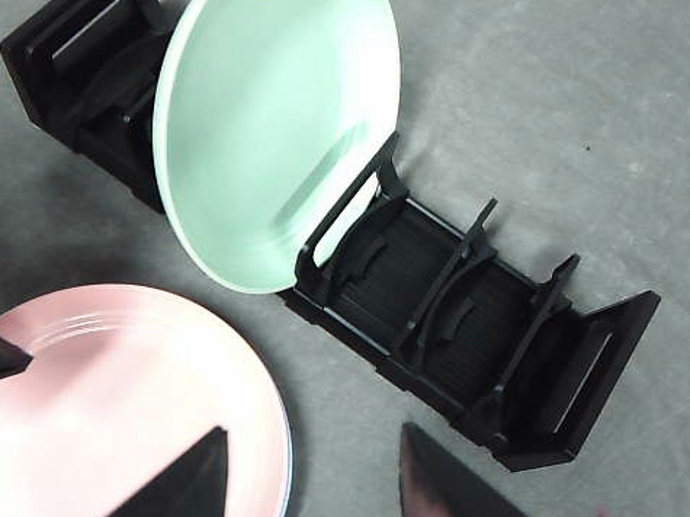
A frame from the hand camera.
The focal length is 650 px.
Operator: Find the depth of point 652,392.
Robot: 0.459m.
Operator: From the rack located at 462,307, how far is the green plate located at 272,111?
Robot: 0.180m.
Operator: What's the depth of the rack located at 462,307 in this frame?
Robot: 0.445m.
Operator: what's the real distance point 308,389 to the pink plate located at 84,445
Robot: 0.138m.
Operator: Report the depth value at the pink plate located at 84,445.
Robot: 0.375m.
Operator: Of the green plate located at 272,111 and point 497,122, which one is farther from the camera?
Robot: Point 497,122.
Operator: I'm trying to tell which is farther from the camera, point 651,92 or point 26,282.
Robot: Point 651,92.
